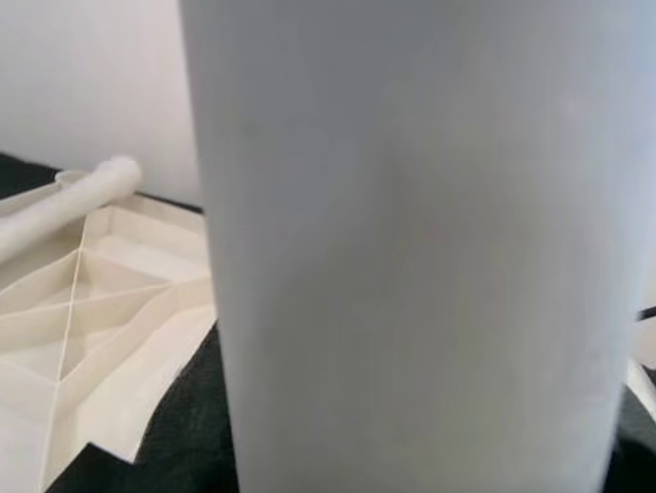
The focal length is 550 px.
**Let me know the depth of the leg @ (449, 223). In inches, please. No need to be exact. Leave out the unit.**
2

